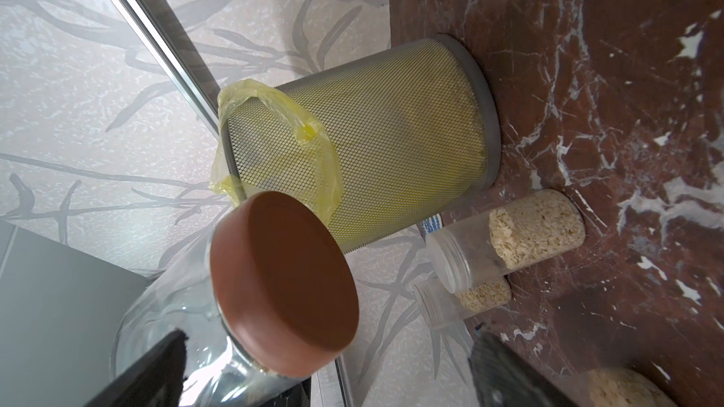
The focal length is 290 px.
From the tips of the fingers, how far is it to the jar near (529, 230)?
0.230 m

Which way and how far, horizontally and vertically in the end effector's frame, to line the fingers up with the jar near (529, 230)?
0.173 m right and 0.057 m down

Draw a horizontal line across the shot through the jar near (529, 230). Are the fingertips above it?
no

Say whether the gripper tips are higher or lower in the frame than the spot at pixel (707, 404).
higher

